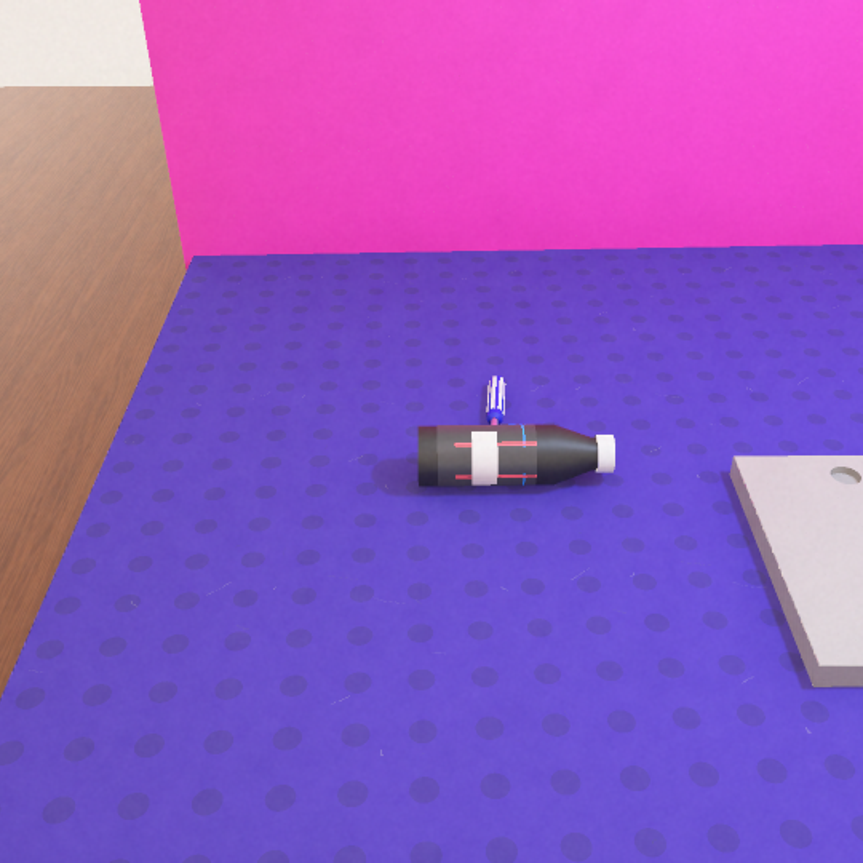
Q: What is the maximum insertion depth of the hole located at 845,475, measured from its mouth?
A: 0.7 centimeters
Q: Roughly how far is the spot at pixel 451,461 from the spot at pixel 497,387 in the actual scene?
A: 14.7 centimeters
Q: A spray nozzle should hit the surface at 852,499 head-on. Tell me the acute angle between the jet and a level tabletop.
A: 90°
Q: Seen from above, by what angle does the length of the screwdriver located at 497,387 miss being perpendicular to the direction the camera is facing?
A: 85°
